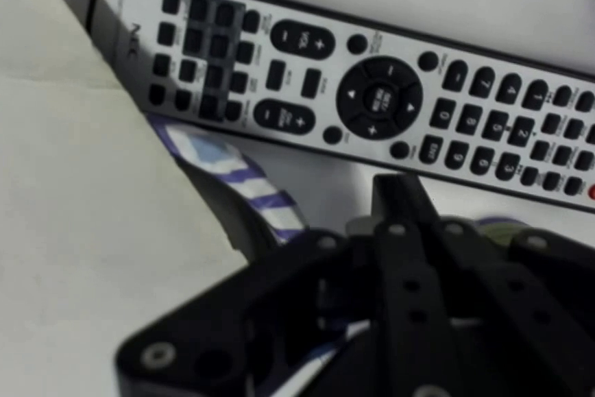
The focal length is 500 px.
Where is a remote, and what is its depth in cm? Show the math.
Pixel: (282, 72)
Edges: (356, 160), (389, 26)
Span in pixels = √((389 − 356)² + (160 − 26)²) = 138 px
Actual span ≈ 4.8 cm
Distance = focal length × actual span ÷ span in pixels = 500 × 4.8 ÷ 138 = 17.4 cm
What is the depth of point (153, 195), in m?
0.164
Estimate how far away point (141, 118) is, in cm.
15.8
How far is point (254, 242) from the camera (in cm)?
18.0
